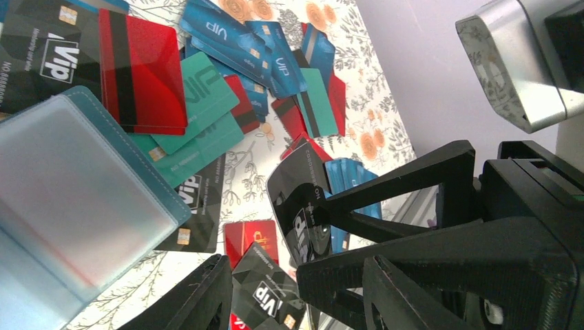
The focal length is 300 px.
In the camera image, the black VIP card at [49, 40] is absent from which side of the red VIP card at [140, 58]: left or right?
right
In the camera image, the red VIP card at [140, 58] is absent from which side of the black VIP card at [49, 40]: right or left?
left
If the card holder at [91, 207] were pushed sideways toward the image's middle, would it go left or right?
right
